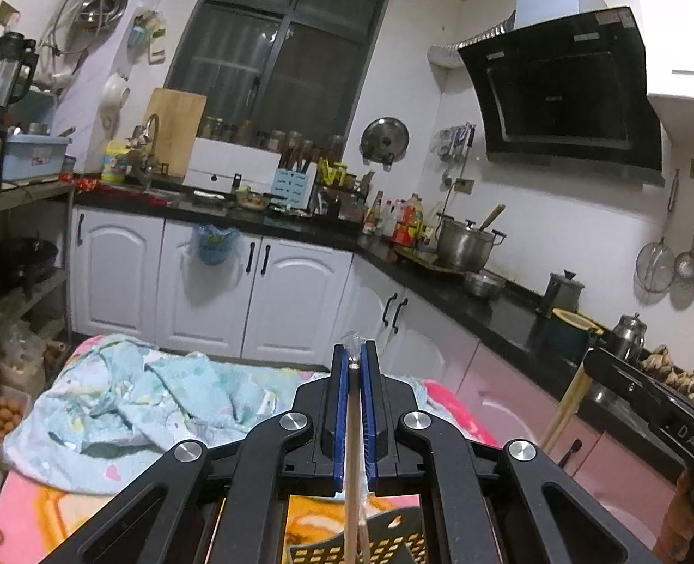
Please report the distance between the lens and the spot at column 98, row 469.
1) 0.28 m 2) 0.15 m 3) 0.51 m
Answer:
1
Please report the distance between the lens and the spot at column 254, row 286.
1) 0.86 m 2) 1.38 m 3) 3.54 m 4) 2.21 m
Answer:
2
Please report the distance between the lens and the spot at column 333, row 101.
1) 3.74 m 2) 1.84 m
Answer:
2
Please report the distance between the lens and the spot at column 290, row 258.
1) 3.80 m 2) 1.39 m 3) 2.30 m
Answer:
2
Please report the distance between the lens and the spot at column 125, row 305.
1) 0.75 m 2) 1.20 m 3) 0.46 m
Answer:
2
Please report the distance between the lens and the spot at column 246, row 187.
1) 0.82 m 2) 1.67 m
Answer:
2
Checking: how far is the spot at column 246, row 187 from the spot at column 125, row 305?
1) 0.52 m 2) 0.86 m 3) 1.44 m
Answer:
2
